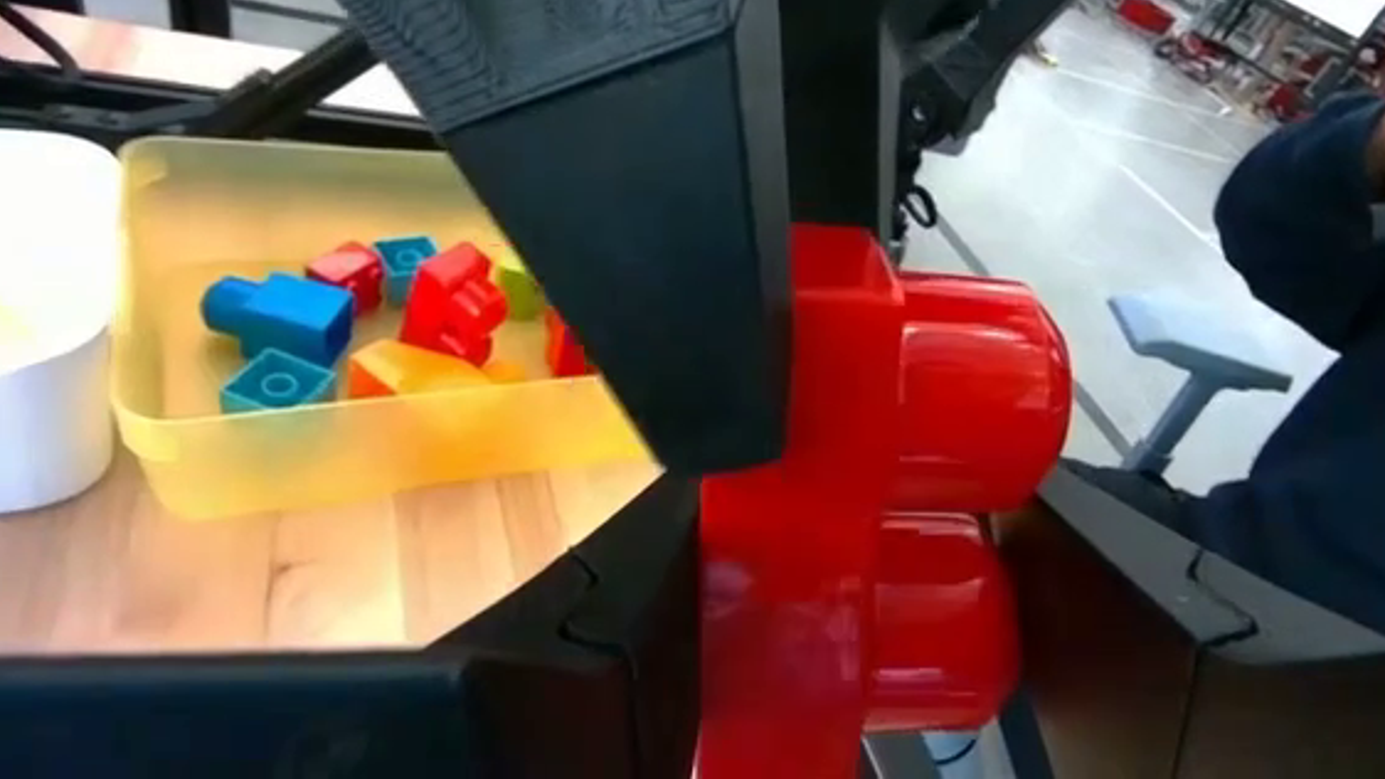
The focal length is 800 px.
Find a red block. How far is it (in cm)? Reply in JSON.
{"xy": [454, 311], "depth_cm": 37.8}
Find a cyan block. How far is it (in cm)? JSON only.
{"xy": [279, 383], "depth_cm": 34.7}
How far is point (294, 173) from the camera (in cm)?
42.0
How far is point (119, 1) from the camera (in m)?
2.040
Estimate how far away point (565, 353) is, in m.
0.426
